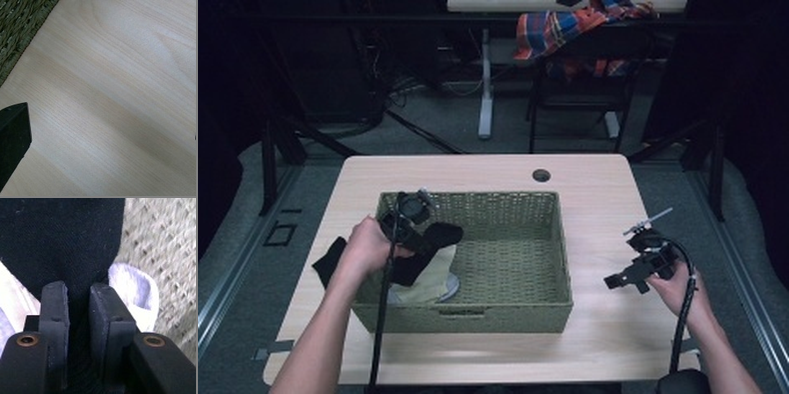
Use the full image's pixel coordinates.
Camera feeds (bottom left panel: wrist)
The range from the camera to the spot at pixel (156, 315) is 20.2 cm.
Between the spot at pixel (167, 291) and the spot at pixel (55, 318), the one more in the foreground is the spot at pixel (55, 318).
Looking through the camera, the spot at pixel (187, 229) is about 22.5 cm away.
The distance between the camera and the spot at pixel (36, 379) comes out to 5.9 cm.
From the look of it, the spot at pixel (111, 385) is 9.0 cm from the camera.
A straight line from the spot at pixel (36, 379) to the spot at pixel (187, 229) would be 20.2 cm long.
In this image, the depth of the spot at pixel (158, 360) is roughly 7.1 cm.
